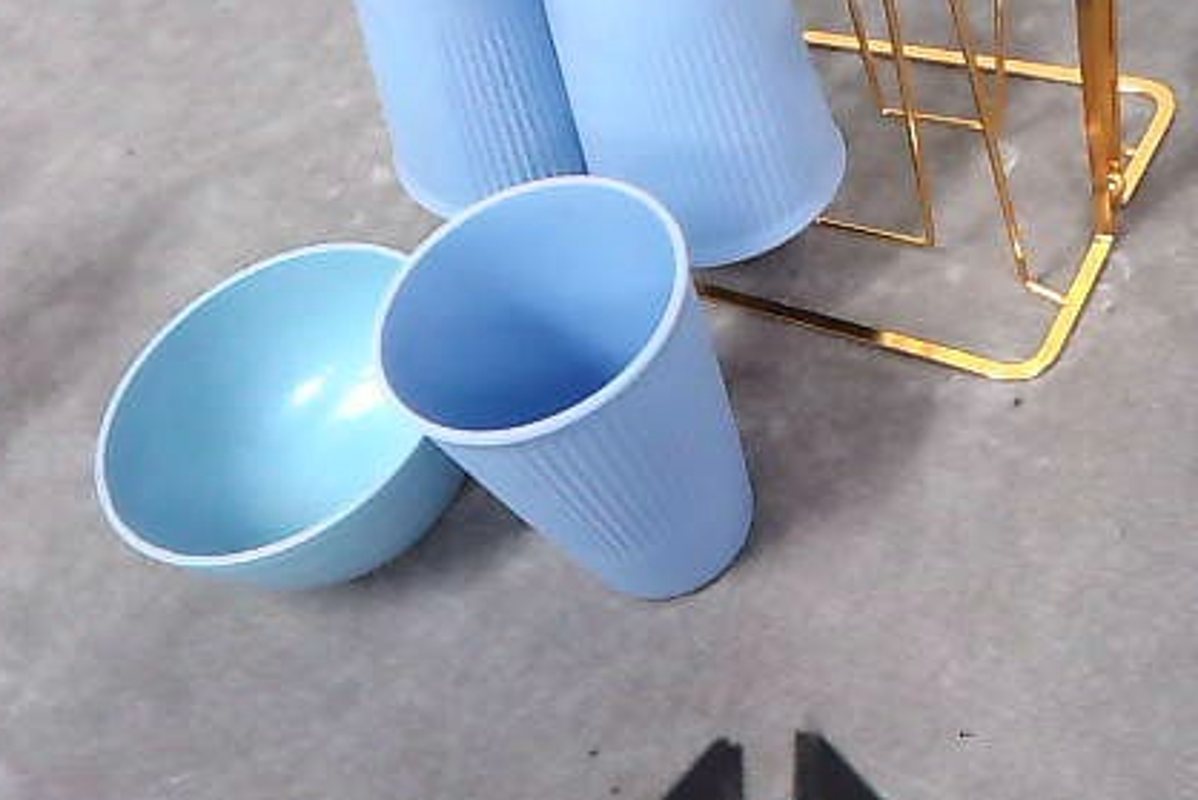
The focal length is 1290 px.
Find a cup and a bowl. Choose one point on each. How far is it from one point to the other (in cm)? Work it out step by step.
Cup: pixel (545, 345), depth ≈ 36.9 cm
Bowl: pixel (259, 454), depth ≈ 43.9 cm
Gap in the image plane ≈ 11.3 cm
Depth gap = 43.9 − 36.9 = 7.0 cm
Distance = √(gap in the image plane² + depth gap²) = √(11.3² + 7.0²) = 13.3 cm
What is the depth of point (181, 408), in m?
0.425
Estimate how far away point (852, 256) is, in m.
0.440
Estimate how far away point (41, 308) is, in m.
0.546
